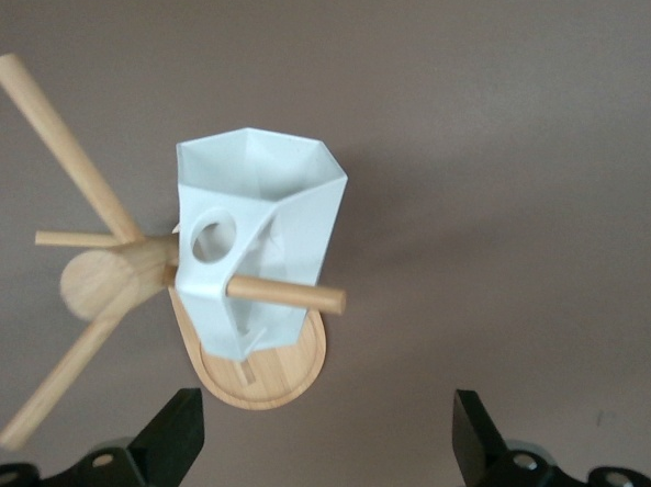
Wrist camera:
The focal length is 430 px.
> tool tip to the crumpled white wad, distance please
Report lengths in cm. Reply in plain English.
This image doesn't seem to have a crumpled white wad in it.
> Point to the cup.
(258, 234)
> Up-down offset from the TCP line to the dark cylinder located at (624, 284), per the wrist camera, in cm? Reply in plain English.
I can't find the dark cylinder in this picture.
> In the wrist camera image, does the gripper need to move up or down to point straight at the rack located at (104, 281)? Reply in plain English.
To aim directly at the rack located at (104, 281), the end effector must shift, in its own camera frame, up.
